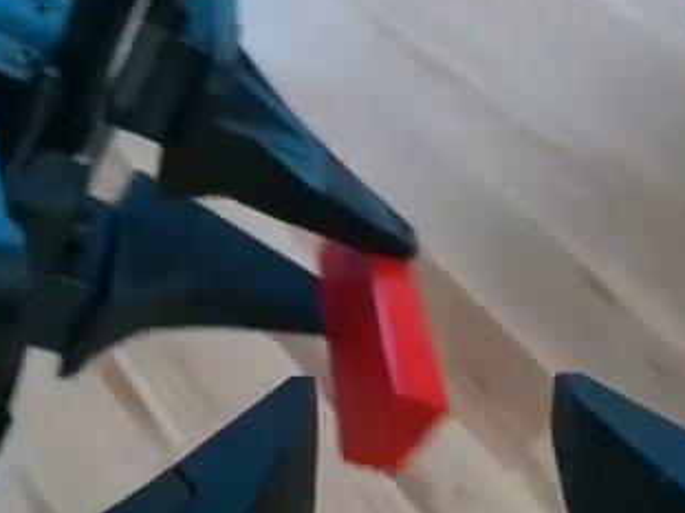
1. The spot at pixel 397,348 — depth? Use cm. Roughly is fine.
It's 15 centimeters away.
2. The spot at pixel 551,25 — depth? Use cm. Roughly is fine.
It's 32 centimeters away.
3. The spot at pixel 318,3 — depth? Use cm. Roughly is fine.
It's 39 centimeters away.
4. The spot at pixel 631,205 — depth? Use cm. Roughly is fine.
It's 29 centimeters away.
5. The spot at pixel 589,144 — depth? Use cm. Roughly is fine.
It's 30 centimeters away.
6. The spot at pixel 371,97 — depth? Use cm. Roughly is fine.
It's 36 centimeters away.
